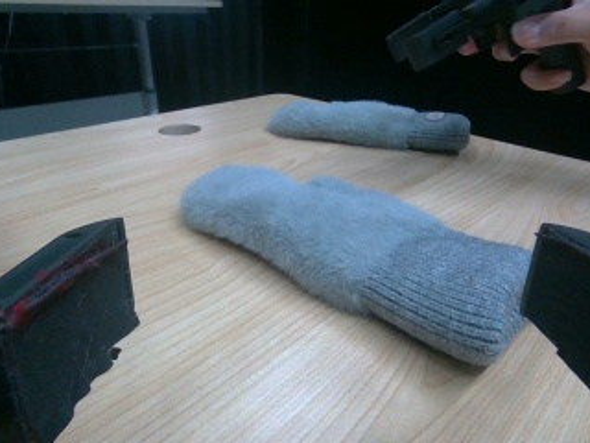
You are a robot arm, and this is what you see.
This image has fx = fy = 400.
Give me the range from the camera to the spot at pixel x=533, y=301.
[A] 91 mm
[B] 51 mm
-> [A] 91 mm
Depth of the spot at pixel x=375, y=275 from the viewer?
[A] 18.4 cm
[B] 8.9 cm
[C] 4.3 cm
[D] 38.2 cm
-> [A] 18.4 cm
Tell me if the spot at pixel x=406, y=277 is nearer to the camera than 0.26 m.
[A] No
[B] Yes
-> [B] Yes
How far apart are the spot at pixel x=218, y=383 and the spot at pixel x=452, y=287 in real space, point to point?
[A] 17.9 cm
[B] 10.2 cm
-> [B] 10.2 cm
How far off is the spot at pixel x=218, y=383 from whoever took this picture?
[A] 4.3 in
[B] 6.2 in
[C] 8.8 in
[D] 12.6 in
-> [B] 6.2 in
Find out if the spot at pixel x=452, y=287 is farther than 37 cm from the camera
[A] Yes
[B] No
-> [B] No
